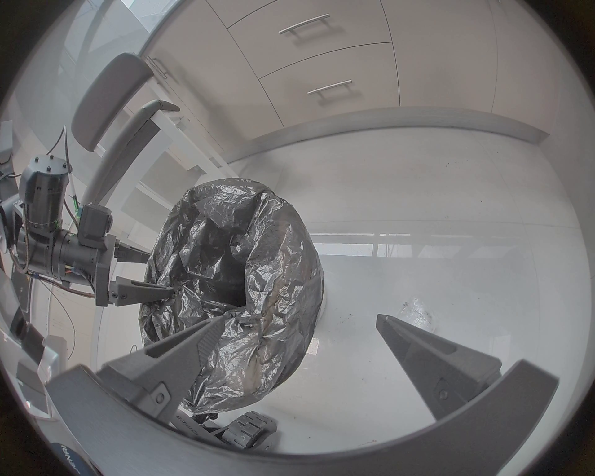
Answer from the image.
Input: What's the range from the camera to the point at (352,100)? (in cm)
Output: Looks like 43.5 cm.
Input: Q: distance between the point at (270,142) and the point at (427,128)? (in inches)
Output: Best guess: 28.1 in.
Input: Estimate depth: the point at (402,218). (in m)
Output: Maybe 0.355 m.
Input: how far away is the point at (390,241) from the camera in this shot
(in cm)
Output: About 34.5 cm from the camera.
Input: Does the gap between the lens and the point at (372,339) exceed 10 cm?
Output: yes
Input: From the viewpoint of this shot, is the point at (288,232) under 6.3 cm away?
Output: no
